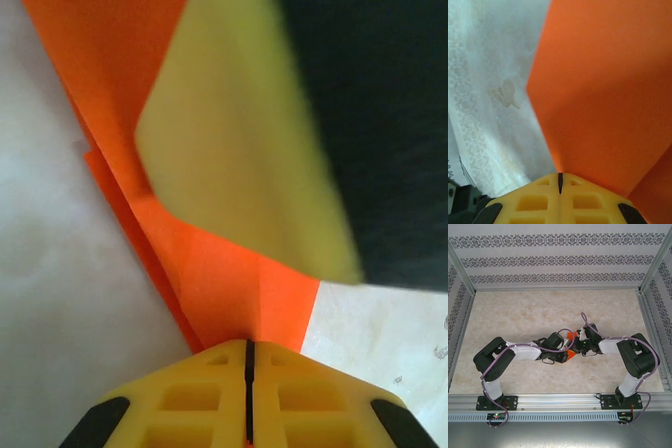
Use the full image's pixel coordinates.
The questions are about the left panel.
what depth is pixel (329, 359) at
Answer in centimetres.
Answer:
10.6 cm
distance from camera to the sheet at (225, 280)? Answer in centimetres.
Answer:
9.1 cm
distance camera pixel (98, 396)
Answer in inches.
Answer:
3.3 in
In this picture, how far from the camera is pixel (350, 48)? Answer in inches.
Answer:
1.2 in
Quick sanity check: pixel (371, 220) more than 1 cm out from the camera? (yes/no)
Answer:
yes
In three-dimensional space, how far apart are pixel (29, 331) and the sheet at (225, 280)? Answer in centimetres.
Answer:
4.3 cm
